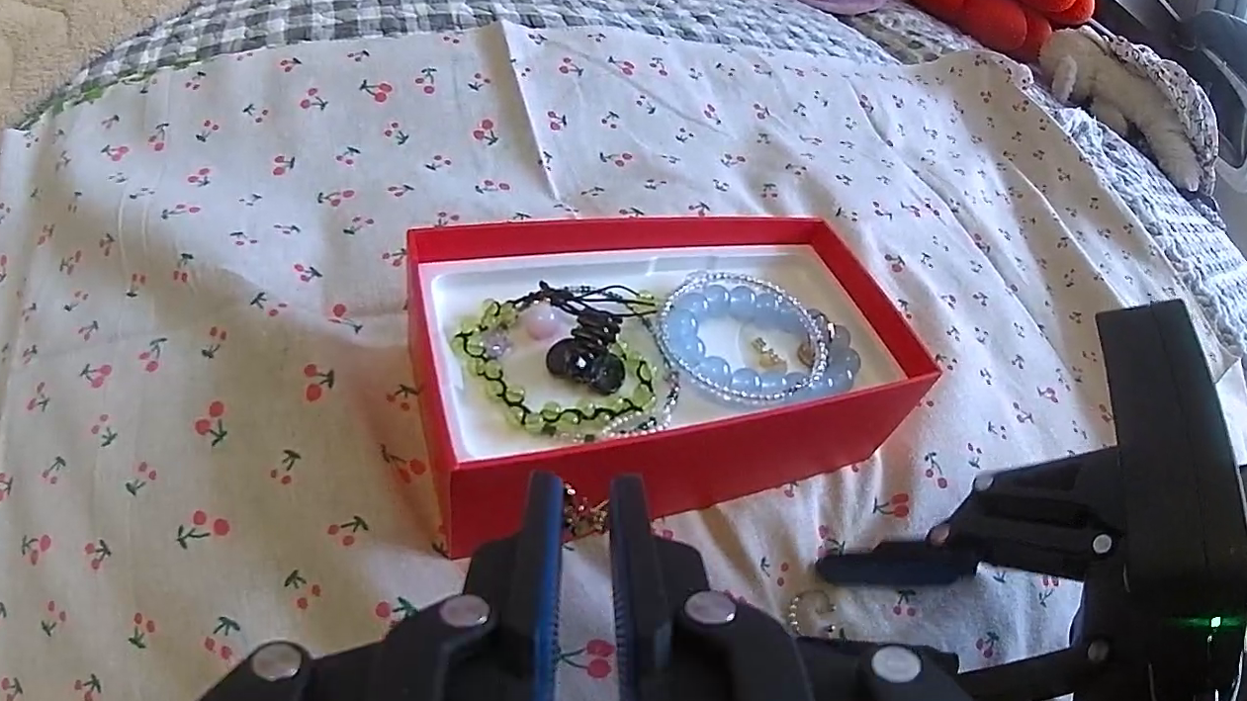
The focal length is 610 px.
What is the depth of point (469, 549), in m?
0.174
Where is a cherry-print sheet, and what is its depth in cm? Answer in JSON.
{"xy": [127, 448], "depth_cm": 17.2}
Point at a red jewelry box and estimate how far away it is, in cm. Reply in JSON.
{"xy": [748, 452], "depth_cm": 18.2}
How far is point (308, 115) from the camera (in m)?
0.287
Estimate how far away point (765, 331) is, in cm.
22.2
